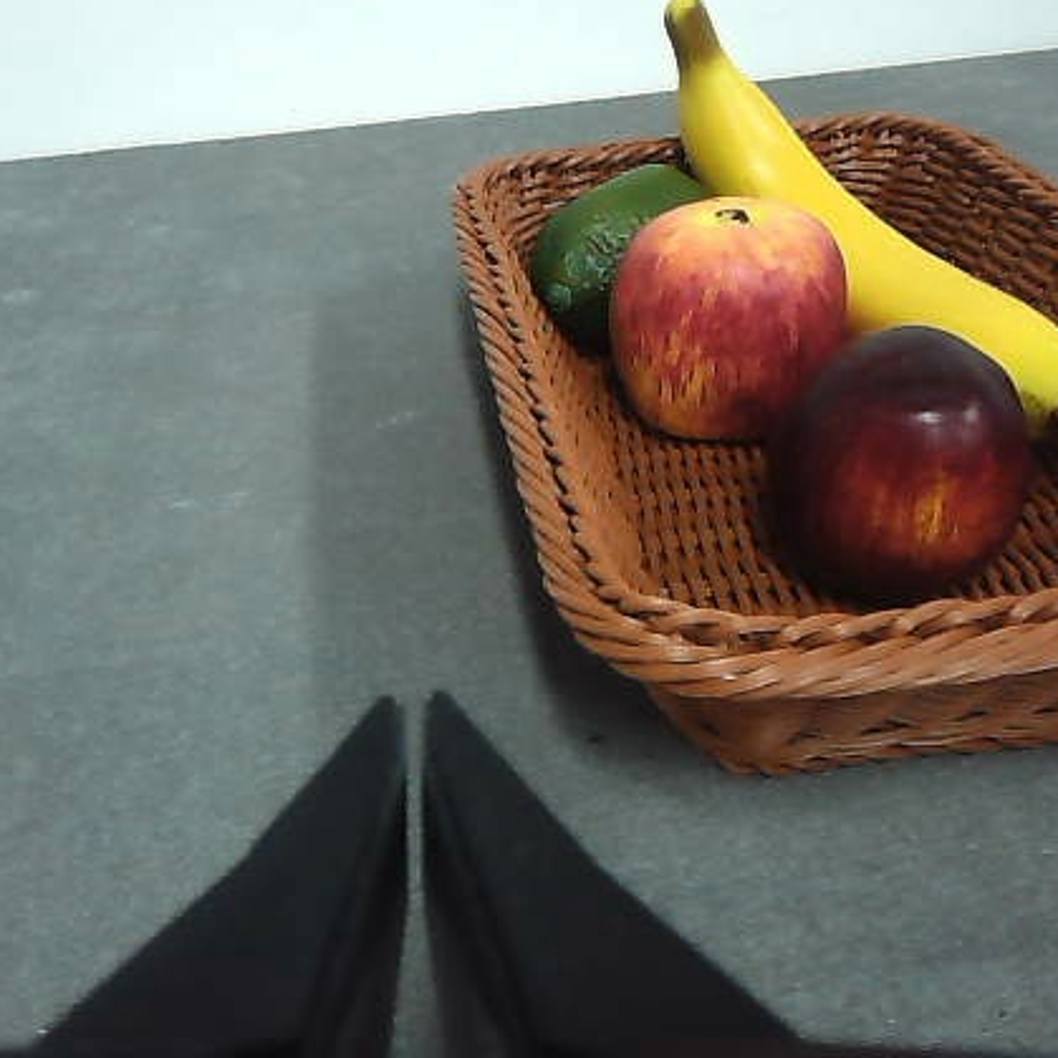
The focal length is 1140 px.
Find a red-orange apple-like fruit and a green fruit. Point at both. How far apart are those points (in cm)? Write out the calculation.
Red-orange apple-like fruit: at (731, 281), depth ≈ 32.1 cm
Green fruit: at (584, 238), depth ≈ 39.1 cm
Offset in the image plane ≈ 4.0 cm
Depth offset = 39.1 − 32.1 = 7.0 cm
Total distance = √(offset in the image plane² + depth offset²) = √(4.0² + 7.0²) = 8.1 cm
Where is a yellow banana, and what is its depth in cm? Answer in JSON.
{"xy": [741, 147], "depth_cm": 39.9}
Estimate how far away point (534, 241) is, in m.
0.430
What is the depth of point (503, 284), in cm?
34.8
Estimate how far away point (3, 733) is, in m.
0.293
